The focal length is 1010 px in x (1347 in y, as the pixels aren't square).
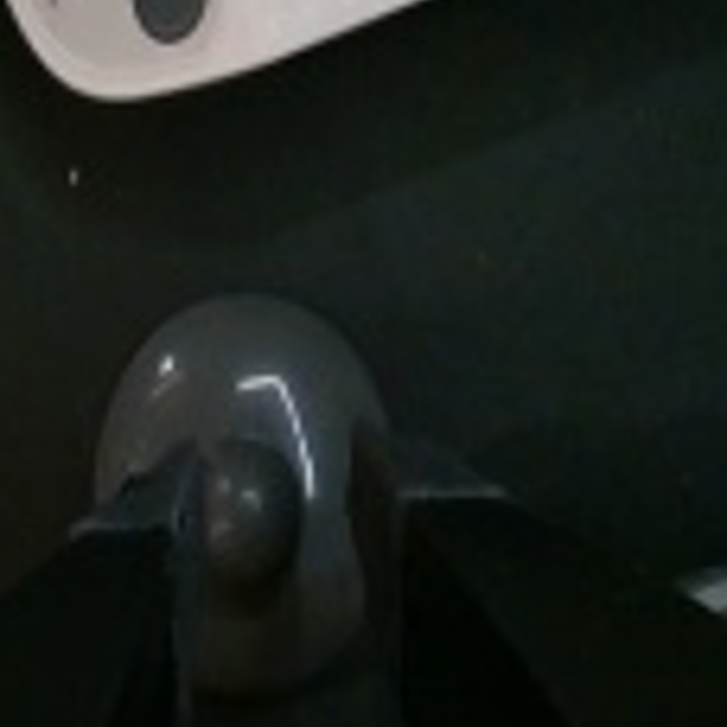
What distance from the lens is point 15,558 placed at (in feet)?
0.642

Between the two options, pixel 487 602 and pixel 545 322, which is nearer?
pixel 487 602

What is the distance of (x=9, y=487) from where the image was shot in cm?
19.5

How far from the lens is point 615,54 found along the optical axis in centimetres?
20.3

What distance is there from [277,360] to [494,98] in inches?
2.27

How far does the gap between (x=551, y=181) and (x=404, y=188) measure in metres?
0.028

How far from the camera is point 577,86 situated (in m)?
0.203

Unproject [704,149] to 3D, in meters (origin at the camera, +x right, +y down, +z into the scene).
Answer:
(0.065, -0.031, 0.204)

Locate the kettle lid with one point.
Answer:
(239, 462)

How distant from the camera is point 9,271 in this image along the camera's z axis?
0.194 meters

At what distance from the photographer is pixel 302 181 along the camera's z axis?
19.9 cm

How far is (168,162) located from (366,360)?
4.9 cm

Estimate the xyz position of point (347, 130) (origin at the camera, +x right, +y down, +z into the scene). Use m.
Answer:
(-0.004, -0.034, 0.199)

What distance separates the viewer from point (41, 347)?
0.195 meters

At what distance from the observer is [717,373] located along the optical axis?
0.204m

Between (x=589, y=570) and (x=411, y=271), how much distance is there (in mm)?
105

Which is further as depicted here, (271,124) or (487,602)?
(271,124)
